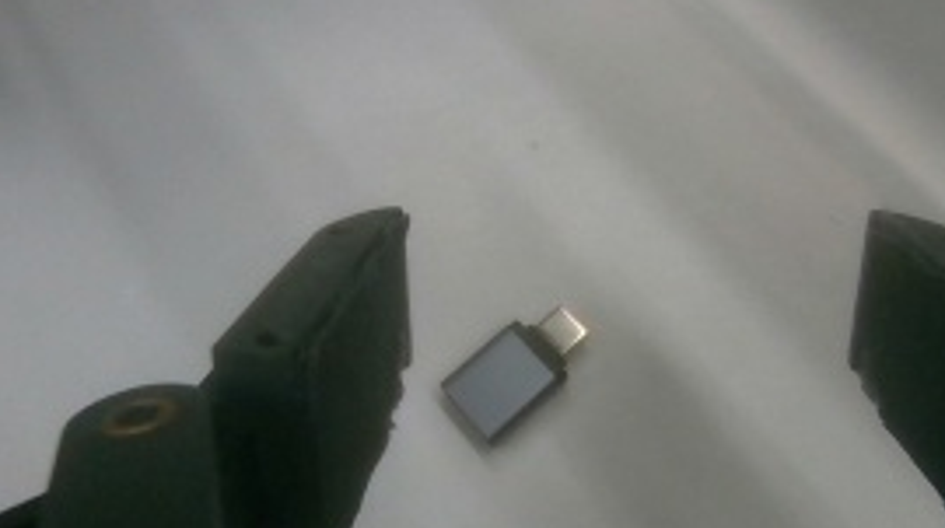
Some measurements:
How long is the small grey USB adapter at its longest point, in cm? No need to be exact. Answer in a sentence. I'd put the small grey USB adapter at 3 cm.
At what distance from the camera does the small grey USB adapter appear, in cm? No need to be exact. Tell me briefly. 13 cm, roughly.
